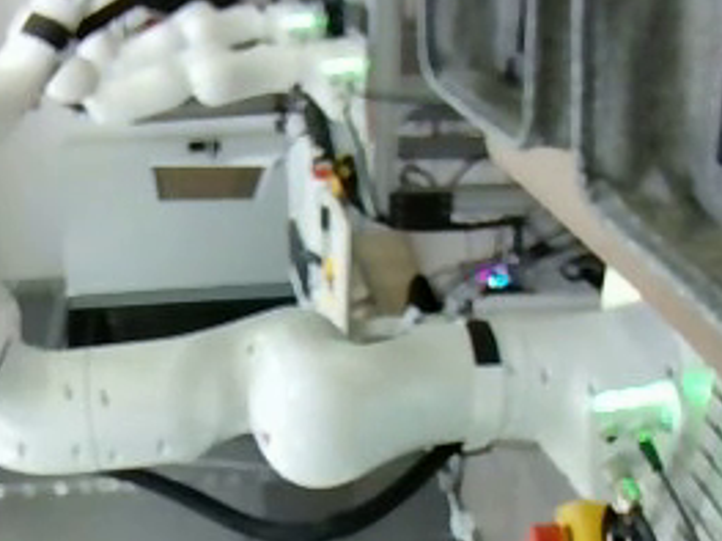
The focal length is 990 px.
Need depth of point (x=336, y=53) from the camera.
Close to 228.6 cm.
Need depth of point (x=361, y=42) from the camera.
Close to 228.1 cm.
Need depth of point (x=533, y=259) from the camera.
Close to 272.6 cm.
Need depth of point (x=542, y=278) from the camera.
Close to 272.4 cm.
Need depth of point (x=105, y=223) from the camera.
Close to 442.4 cm.
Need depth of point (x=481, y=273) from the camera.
Close to 281.0 cm.
